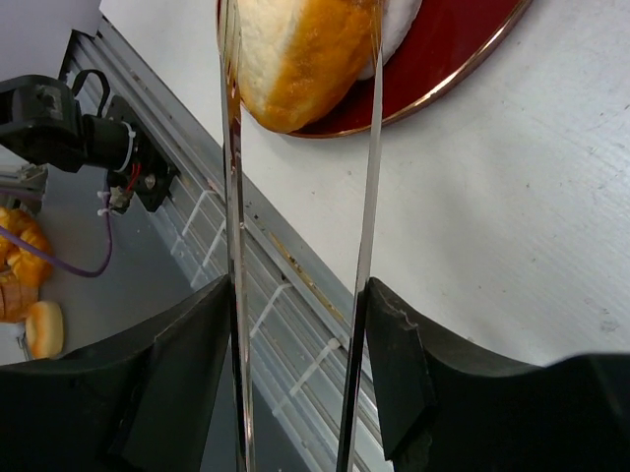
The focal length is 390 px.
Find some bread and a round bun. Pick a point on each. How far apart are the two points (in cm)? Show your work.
Bread: pixel (305, 48), depth ≈ 22.5 cm
Round bun: pixel (44, 320), depth ≈ 62.5 cm
Gap across the image ≈ 50.1 cm
Depth gap = 62.5 − 22.5 = 40.0 cm
Straight-line distance = √(gap across the image² + depth gap²) = √(50.1² + 40.0²) = 64.1 cm
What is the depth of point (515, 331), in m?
0.225
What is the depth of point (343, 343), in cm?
30.5
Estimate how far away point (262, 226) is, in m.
0.366
